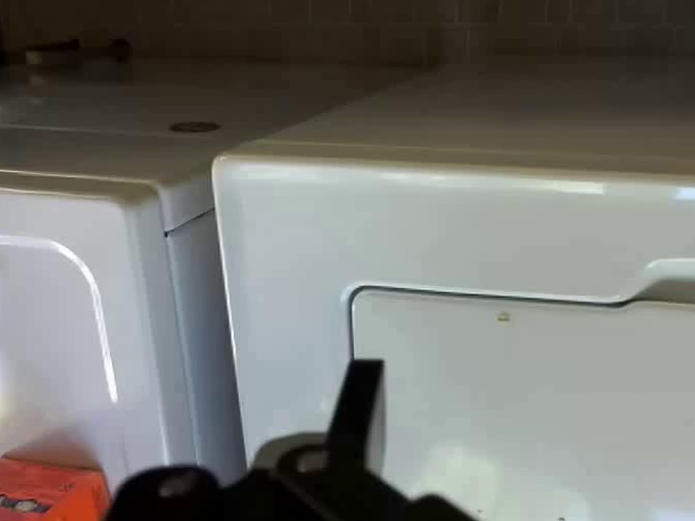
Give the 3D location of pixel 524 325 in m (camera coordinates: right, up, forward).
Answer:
(0.109, -0.040, 0.455)

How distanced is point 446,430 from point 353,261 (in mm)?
131

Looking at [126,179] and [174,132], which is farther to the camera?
[174,132]

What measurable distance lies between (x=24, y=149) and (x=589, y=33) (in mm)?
733

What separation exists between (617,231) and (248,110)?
47.1cm

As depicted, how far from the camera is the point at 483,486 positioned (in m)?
0.502

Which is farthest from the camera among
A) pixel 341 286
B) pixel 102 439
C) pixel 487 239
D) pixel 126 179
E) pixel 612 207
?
pixel 102 439

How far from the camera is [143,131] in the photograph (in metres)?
0.705

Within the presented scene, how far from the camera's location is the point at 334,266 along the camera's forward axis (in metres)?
0.488

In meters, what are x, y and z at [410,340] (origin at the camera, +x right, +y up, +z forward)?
(0.041, -0.052, 0.485)

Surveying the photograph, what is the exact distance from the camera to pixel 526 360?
0.461 meters

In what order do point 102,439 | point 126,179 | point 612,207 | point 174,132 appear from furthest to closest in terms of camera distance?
point 174,132 > point 102,439 > point 126,179 > point 612,207

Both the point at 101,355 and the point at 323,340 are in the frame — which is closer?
the point at 323,340

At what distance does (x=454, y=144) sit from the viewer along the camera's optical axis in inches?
19.40

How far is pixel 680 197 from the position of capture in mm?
399

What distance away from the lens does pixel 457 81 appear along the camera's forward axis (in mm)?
816

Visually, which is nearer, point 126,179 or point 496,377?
point 496,377

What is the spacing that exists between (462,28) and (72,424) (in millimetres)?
762

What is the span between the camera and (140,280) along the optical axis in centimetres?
54.2

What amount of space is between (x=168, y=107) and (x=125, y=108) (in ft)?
0.155

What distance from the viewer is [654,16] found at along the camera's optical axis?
38.93 inches

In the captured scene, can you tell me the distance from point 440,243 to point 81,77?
81.4cm

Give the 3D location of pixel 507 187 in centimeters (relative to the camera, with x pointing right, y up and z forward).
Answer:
(9.3, 4.2, 43.2)
